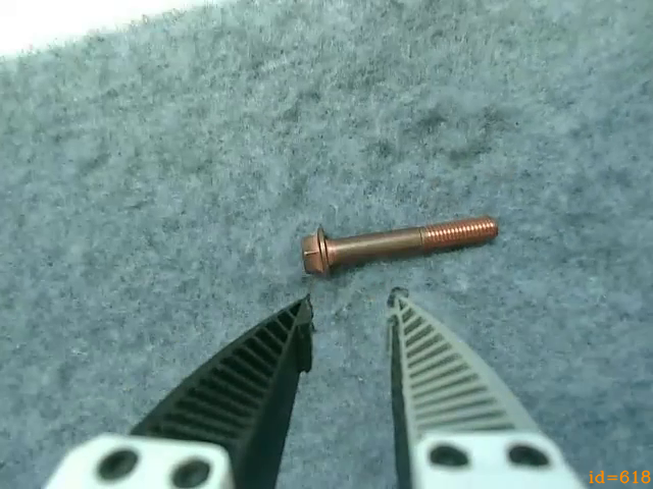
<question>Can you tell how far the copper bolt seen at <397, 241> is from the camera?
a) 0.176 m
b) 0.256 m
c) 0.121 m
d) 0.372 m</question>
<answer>a</answer>
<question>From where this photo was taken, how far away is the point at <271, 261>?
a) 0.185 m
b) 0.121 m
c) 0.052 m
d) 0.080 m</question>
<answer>a</answer>
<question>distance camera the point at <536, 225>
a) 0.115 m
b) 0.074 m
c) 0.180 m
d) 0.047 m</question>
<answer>c</answer>
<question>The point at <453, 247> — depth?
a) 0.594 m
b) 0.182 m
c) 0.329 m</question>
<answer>b</answer>
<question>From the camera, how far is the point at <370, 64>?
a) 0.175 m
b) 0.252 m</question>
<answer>a</answer>
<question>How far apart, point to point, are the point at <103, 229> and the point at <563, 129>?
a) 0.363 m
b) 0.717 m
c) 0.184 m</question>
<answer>c</answer>
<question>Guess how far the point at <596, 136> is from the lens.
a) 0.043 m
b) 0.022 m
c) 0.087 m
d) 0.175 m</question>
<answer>d</answer>
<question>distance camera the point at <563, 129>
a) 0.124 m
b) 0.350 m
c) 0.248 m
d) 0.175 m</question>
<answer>d</answer>
